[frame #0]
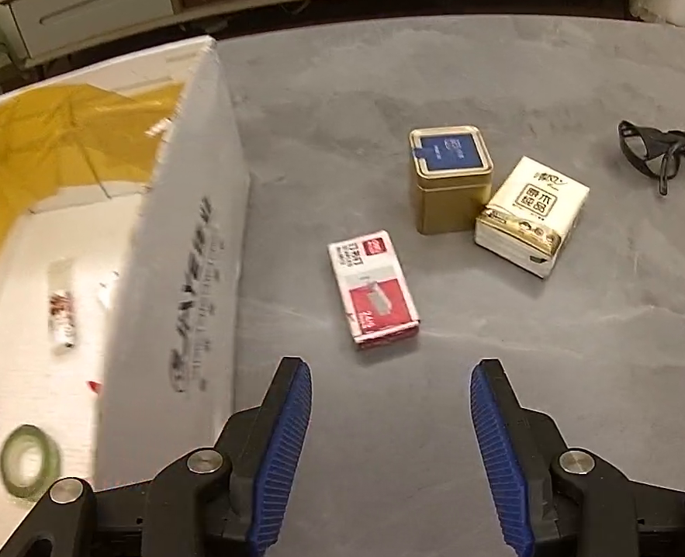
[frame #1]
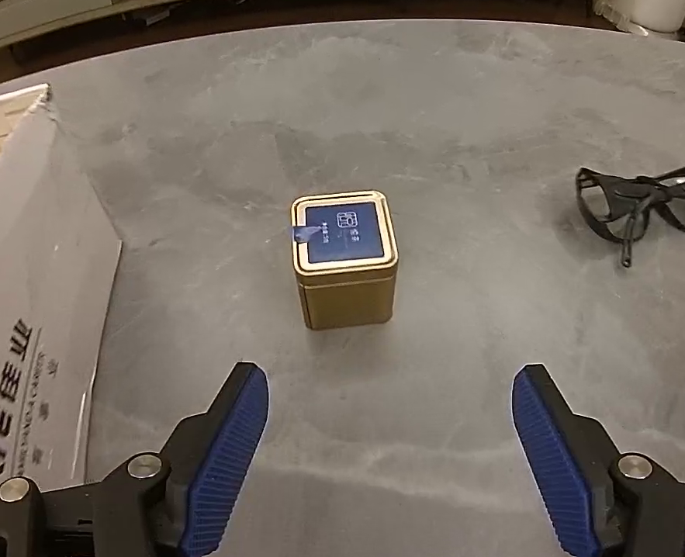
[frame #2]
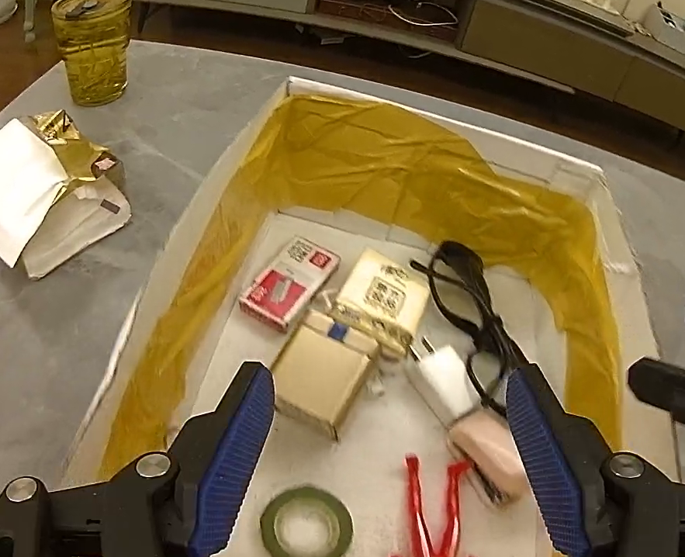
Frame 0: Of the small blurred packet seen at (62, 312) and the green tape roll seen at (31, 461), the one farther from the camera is the small blurred packet.
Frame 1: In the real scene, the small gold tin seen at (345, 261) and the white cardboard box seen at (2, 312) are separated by 5.8 inches, point to point.
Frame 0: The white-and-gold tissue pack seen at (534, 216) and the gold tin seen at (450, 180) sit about 2.3 inches from each other.
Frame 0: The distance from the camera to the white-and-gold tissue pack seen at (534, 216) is 10.7 inches.
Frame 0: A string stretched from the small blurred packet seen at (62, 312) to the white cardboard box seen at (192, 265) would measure 5.9 inches.
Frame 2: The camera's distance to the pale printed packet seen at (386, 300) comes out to 11.8 inches.
